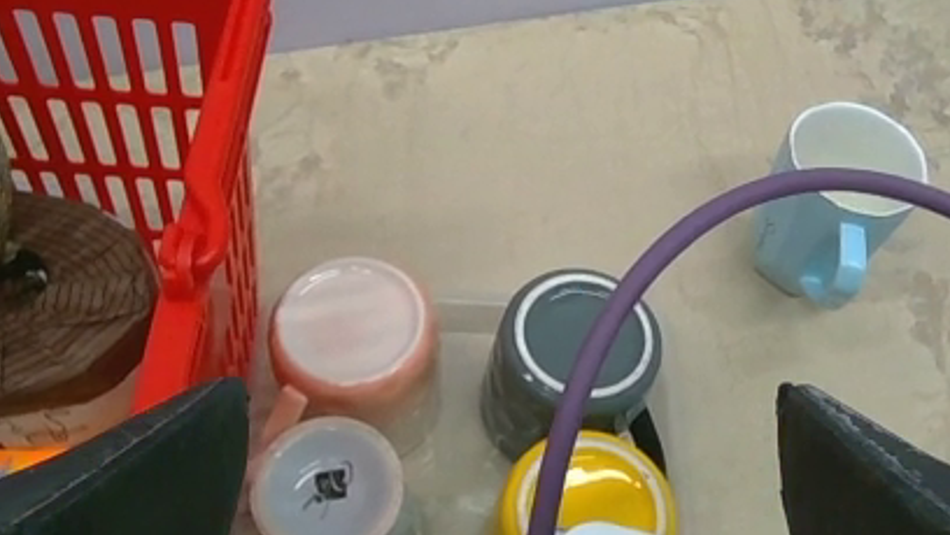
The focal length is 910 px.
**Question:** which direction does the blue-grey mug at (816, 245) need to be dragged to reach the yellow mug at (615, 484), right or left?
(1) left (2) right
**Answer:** 1

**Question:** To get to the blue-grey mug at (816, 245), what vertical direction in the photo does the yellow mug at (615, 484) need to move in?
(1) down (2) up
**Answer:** 2

